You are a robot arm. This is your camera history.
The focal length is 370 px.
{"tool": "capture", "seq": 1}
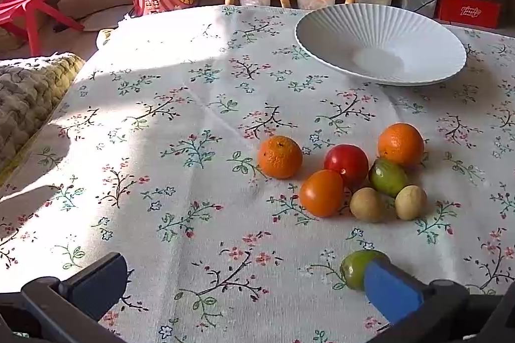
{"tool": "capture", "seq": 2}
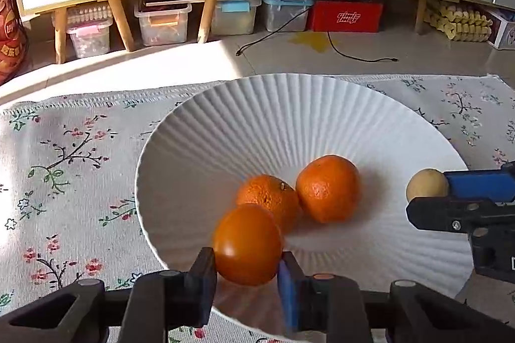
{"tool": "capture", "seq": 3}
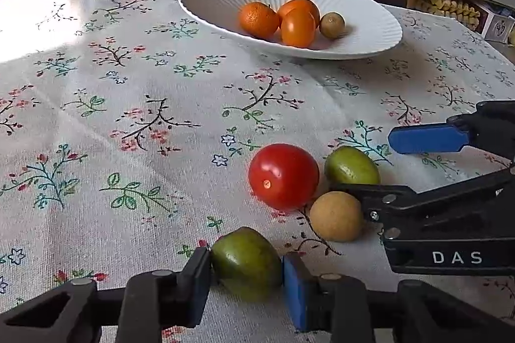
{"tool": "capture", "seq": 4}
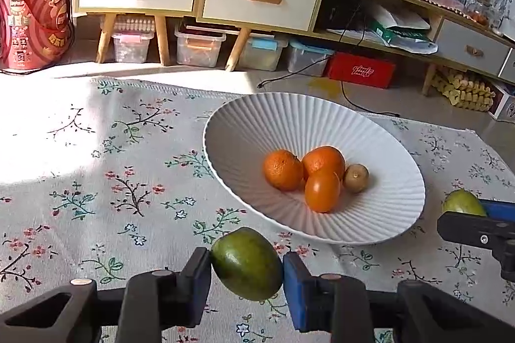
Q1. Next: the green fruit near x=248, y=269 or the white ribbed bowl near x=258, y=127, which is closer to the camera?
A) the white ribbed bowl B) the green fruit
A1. B

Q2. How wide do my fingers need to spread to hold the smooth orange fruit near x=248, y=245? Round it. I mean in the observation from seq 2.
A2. 3 cm.

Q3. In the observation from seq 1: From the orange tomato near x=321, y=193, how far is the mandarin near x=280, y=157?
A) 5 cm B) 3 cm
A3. A

